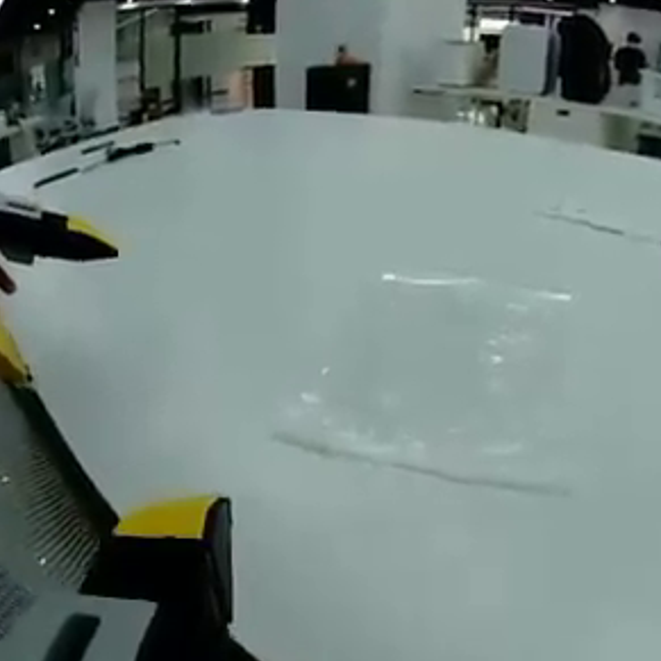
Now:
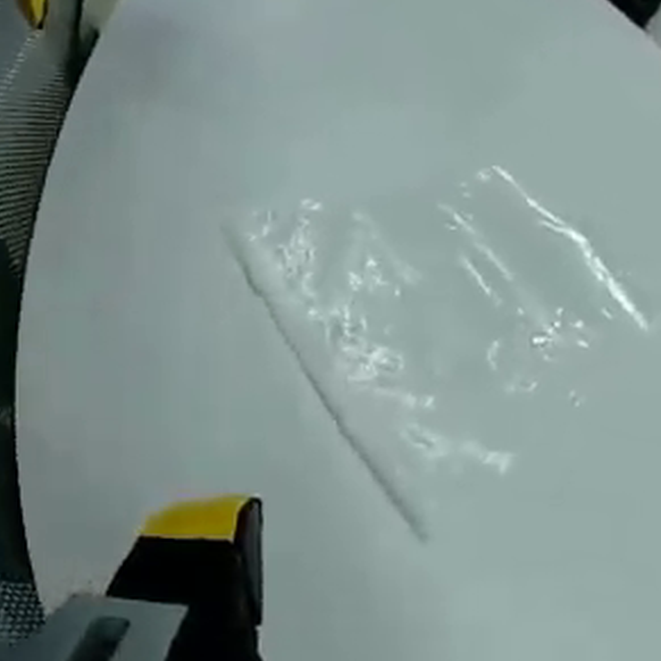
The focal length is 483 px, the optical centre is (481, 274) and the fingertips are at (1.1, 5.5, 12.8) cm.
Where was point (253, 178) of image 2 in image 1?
[257, 389]
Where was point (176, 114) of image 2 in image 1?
[160, 391]
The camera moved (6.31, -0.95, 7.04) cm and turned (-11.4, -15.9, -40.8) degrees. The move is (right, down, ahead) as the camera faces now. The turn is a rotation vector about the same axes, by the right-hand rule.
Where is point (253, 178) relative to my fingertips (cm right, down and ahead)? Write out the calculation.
Same point in image 1: (257, 389)
Lens distortion: significant, but it mostly cancels in the depth
Without the rotation = (257, 389) rotated by (11.4, 15.9, 40.8) degrees = (408, 178)
Disparity in x = 408 - 253 = 155 px
Pixels from centre = 408 - 481 = -73 px
Depth = (focal length × move right - pixels from centre × move ahead) / disparity = (483 × 6.31 - (-73) × 7.04) / 155 = (3047.73 - (-513.92)) / 155 = 3561.65 / 155 = 23.0 cm
Right of the camera ≈ -12.0 cm
Down from the camera ≈ -5.1 cm
Offset = (right, down, depth) - fingertips = (-12.0, -5.1, 23.0) - (1.1, 5.5, 12.8) = (-13.1, -10.6, 10.2) cm
Is that point where the fingertips would close? no
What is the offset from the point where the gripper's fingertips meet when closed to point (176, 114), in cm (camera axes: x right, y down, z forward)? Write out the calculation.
Same point in image 1: (160, 391)
Lens distortion: significant, but it mostly cancels in the depth
Without the rotation = (160, 391) rotated by (11.4, 15.9, 40.8) degrees = (348, 125)
Disparity in x = 348 - 176 = 172 px
Pixels from centre = 348 - 481 = -133 px
Depth = (focal length × move right - pixels from centre × move ahead) / disparity = (483 × 6.31 - (-133) × 7.04) / 172 = (3047.73 - (-936.32)) / 172 = 3984.05 / 172 = 23.2 cm
Right of the camera ≈ -18.0 cm
Down from the camera ≈ -9.4 cm
Offset = (right, down, depth) - fingertips = (-18.0, -9.4, 23.2) - (1.1, 5.5, 12.8) = (-19.1, -14.9, 10.4) cm
Is that point where the fingertips would close? no
